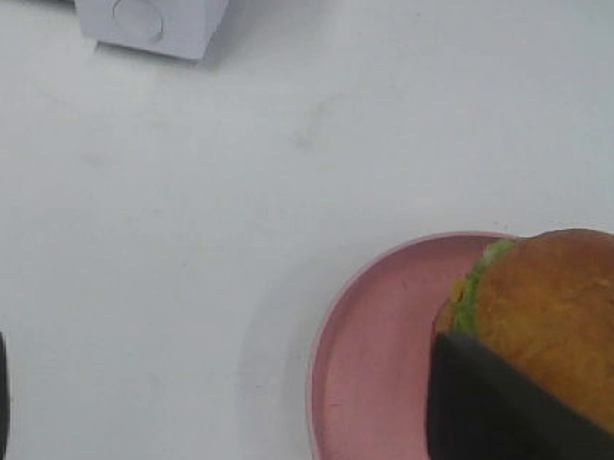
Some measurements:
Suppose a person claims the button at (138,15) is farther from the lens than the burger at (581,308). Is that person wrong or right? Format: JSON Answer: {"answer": "right"}
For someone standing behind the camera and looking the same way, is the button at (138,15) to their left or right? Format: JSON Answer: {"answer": "left"}
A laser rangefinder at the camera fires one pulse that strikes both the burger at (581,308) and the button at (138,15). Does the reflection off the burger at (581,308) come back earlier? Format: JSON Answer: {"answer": "yes"}
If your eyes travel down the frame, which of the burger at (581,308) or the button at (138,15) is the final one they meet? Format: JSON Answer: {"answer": "the burger"}
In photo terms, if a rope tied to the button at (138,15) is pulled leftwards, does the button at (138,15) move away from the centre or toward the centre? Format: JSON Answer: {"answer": "away from the centre"}
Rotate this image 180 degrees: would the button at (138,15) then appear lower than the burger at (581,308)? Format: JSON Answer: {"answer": "yes"}
